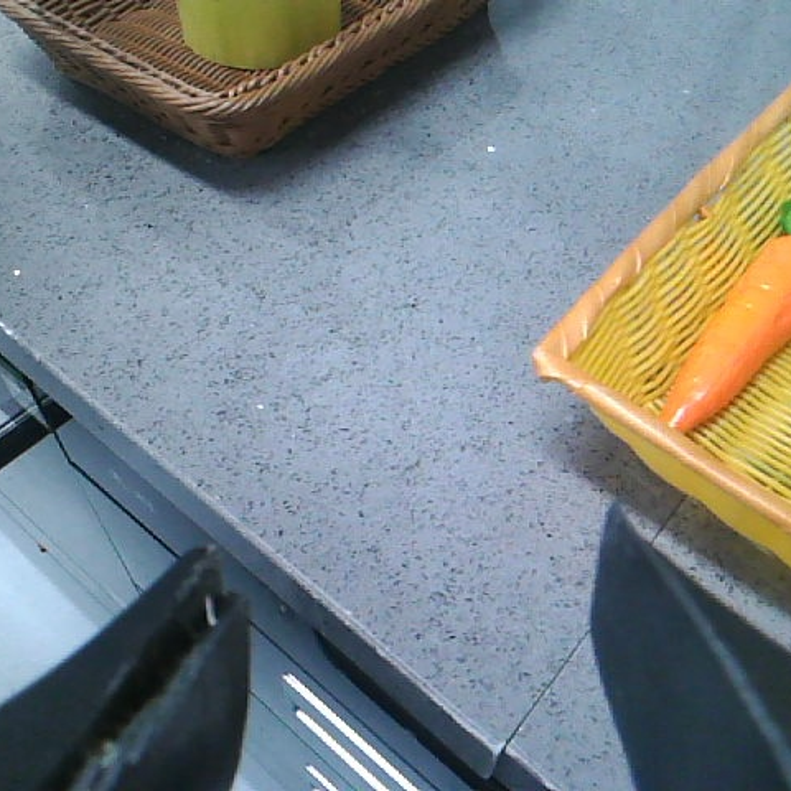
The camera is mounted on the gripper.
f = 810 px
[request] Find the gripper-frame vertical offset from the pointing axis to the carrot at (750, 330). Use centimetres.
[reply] Down by 4.0 cm.
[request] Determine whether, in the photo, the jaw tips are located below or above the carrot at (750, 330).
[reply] Below.
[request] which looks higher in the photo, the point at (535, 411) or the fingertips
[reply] The point at (535, 411).
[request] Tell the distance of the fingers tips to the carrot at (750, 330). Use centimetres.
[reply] 30.6 cm.
